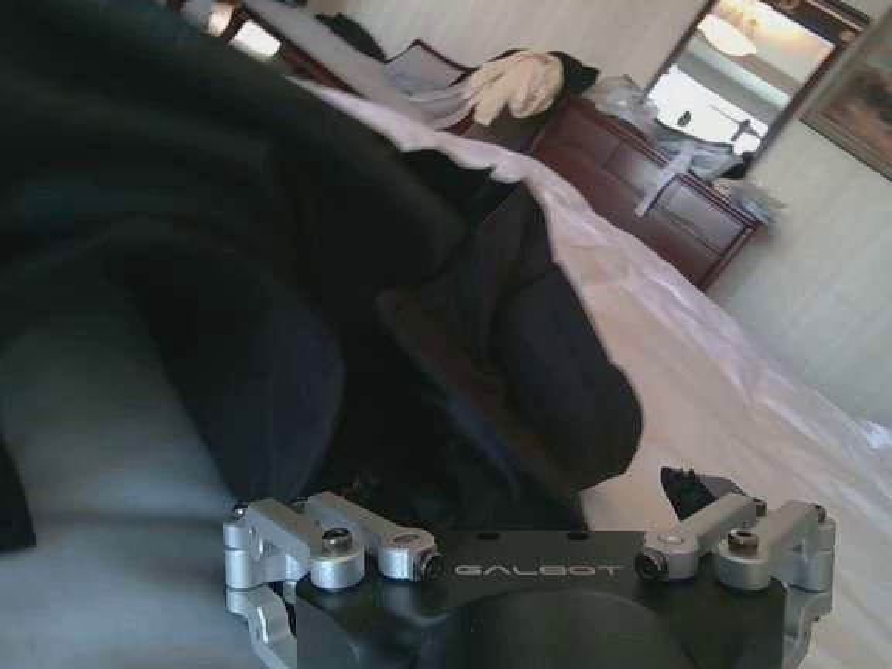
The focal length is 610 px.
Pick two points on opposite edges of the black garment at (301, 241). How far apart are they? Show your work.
Real size ≈ 13.4 cm
Edges: (203, 433), (360, 126)
Size in the image = √((360 - 203)² + (433 - 126)²) = 345 px
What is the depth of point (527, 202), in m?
0.315
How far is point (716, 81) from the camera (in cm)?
317.1
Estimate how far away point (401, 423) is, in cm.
28.5
